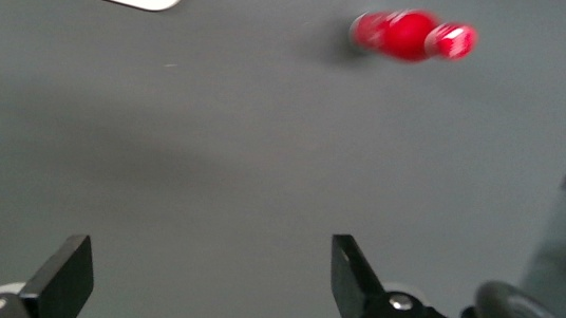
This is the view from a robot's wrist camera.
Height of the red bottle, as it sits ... 197 mm
